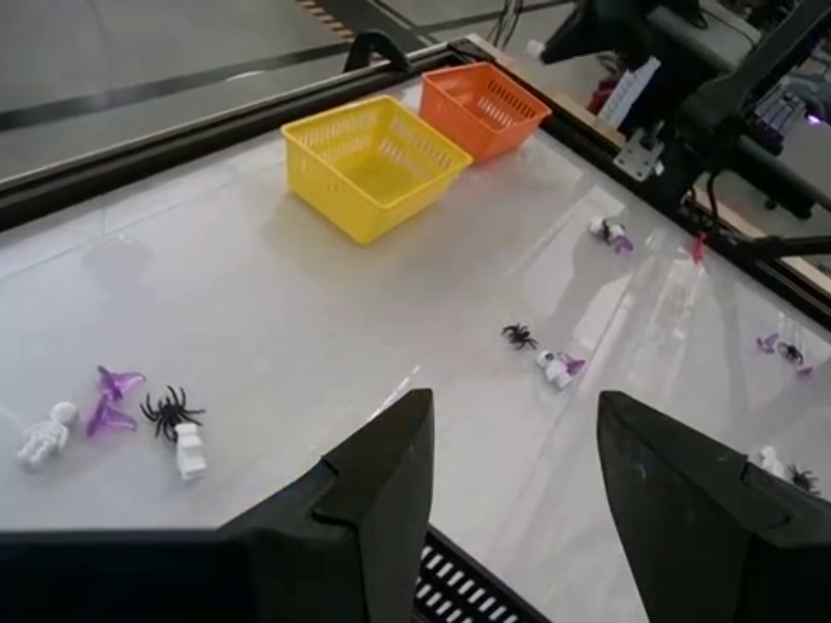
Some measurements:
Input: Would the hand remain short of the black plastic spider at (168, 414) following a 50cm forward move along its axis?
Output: No
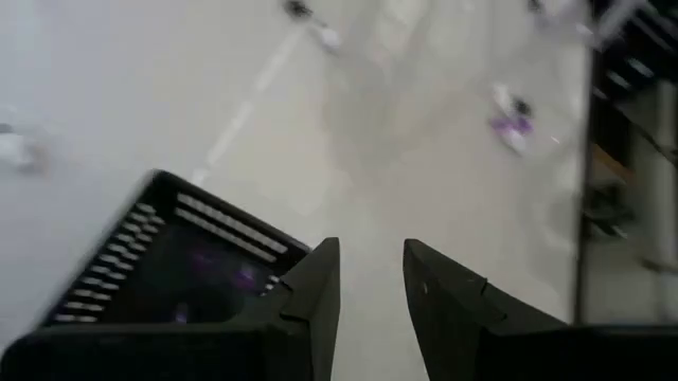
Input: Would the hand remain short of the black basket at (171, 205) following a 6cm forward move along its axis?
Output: Yes
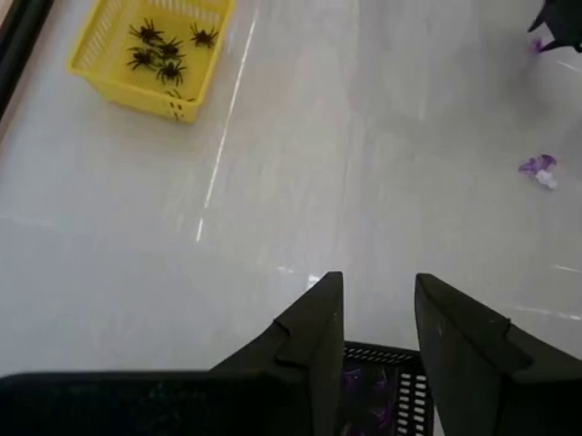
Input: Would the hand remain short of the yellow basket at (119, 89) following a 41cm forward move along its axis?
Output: No
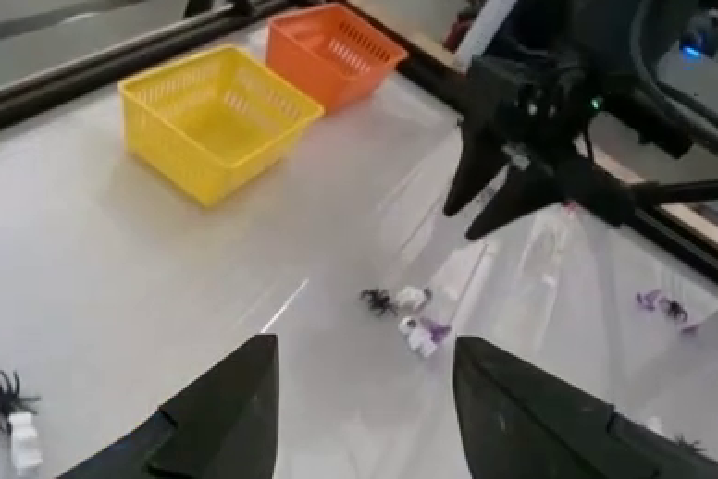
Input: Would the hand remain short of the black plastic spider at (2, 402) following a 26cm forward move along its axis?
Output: No
